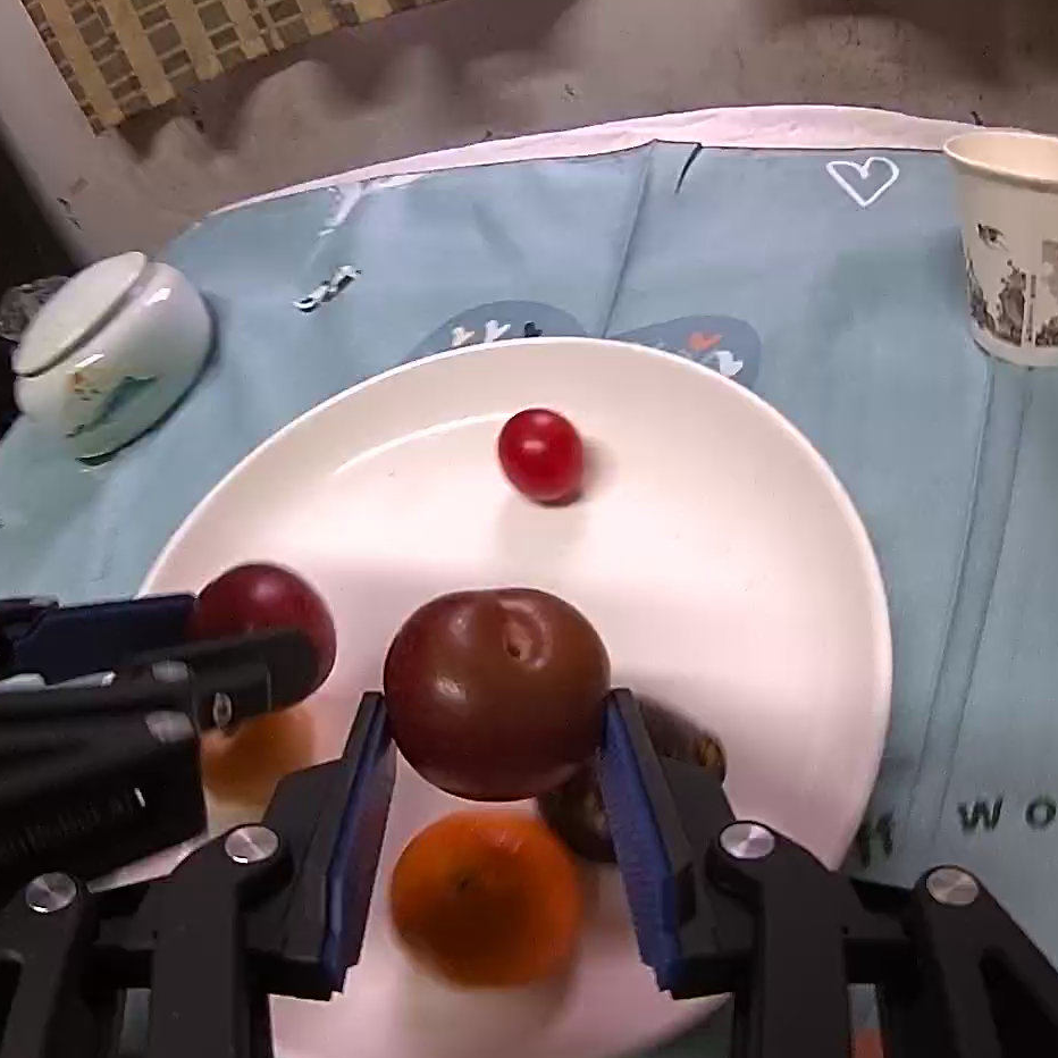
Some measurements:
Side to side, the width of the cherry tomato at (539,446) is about 29 mm.
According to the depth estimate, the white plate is 211 mm from the camera.
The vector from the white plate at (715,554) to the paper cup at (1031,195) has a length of 174 mm.
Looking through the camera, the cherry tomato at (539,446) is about 231 mm away.
